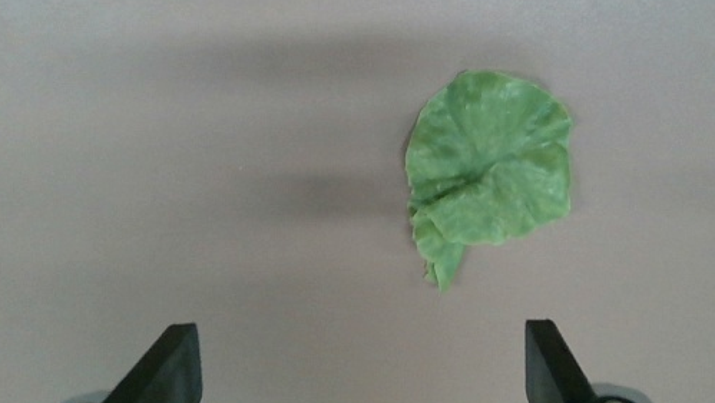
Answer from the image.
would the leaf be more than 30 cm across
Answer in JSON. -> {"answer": false}
